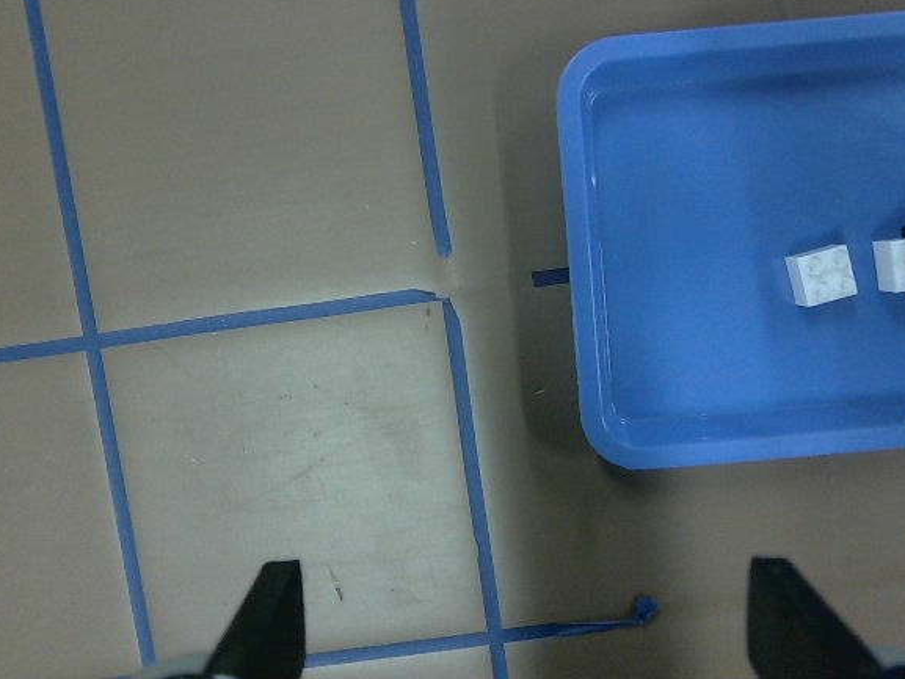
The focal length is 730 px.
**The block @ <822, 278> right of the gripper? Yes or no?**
yes

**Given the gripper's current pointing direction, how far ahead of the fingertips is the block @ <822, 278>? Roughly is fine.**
Around 30 centimetres to go.

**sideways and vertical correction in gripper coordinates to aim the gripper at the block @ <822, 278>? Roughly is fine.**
It's 21 centimetres right and 4 centimetres up in the gripper's frame.

